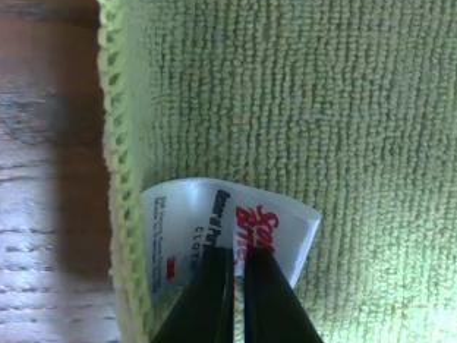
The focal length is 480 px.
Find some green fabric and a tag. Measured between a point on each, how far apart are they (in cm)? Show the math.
Green fabric: at (400, 37), depth ~ 8.8 cm
Tag: at (205, 211), depth ~ 8.9 cm
Gap across the image ~ 4.9 cm
Depth gap = 8.9 - 8.8 = 0.1 cm
Straight-line distance = sqrt(gap across the image**2 + depth gap**2) = sqrt(4.9**2 + 0.1**2) = 4.9 cm
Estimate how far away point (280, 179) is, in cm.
9.1
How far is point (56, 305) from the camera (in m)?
0.09
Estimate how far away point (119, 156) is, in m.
0.08
